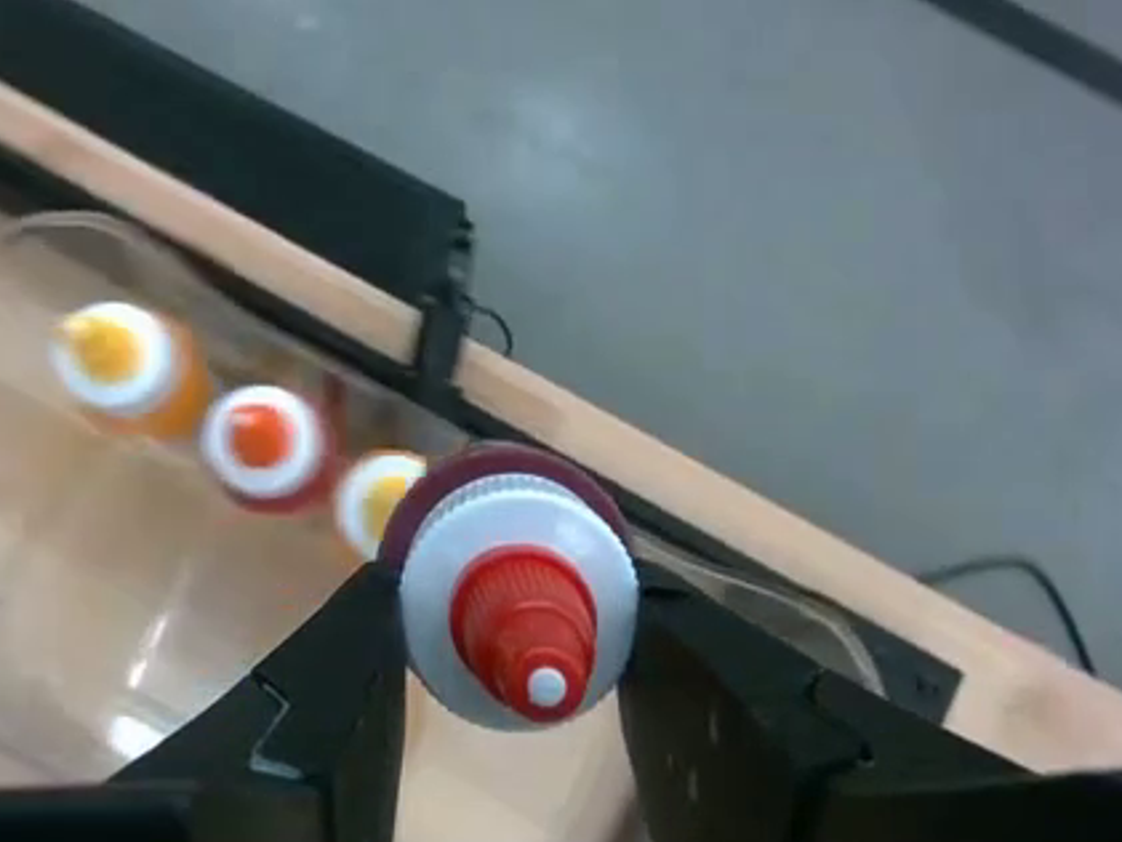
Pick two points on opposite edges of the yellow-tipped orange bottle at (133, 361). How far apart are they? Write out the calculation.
Physical size ~ 3.0 cm
Edges: (107, 426), (153, 316)
Apparent size = sqrt((153 - 107)**2 + (426 - 316)**2) = 119 px
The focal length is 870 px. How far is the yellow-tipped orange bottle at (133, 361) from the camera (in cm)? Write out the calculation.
Distance = focal length * physical size / apparent size = 870 * 3.0 / 119 = 21.9 cm
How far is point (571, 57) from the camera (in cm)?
127.9
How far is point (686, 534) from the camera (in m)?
0.301
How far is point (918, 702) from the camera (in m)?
0.293
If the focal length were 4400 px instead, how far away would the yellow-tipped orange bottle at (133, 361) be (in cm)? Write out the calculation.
Distance = focal length * physical size / apparent size = 4400 * 3.0 / 119 = 110.9 cm
